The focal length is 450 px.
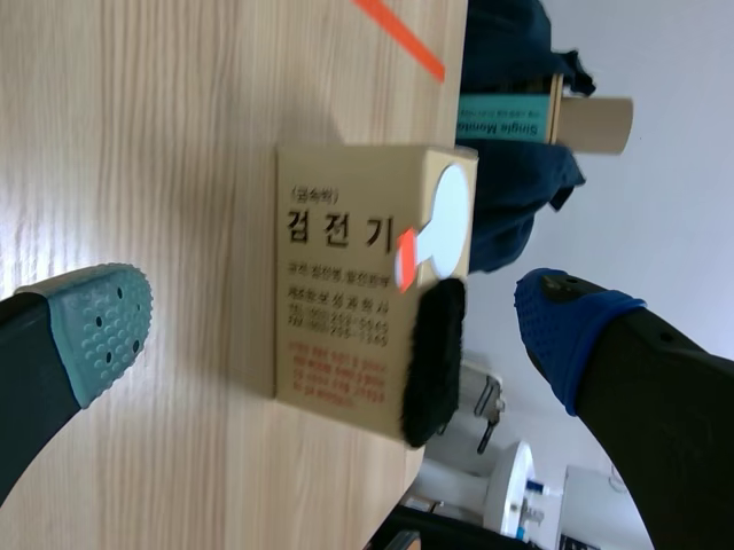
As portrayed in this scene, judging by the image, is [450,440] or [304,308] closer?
[304,308]

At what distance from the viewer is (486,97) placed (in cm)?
63.4

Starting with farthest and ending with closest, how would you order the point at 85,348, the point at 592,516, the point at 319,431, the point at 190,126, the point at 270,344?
the point at 592,516, the point at 319,431, the point at 270,344, the point at 190,126, the point at 85,348

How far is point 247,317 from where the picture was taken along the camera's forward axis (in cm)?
28.0

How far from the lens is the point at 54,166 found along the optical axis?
172mm

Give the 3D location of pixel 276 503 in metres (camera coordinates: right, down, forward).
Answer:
(-0.073, 0.173, 0.332)

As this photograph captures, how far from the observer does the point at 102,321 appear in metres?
0.09

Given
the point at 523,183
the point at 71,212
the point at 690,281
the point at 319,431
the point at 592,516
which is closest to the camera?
the point at 71,212

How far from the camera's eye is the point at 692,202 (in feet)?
3.63

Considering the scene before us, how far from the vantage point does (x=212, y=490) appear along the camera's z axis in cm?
27.1

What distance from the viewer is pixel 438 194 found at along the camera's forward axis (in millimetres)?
256

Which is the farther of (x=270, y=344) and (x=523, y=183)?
(x=523, y=183)

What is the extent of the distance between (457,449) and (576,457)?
0.61 metres

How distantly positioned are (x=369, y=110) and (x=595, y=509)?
8.232 feet

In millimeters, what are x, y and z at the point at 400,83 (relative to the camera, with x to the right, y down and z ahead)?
(25, -181, 425)

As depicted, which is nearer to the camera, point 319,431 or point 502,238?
point 319,431

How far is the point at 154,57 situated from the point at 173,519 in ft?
0.79

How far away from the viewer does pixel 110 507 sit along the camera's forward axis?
0.21 m

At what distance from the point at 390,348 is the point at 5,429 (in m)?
0.20

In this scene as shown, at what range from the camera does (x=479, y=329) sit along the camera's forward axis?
6.301ft

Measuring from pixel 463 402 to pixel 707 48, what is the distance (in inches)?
79.79

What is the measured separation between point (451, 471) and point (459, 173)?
2263 mm

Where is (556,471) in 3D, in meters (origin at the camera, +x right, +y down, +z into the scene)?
(0.951, 1.037, 2.315)
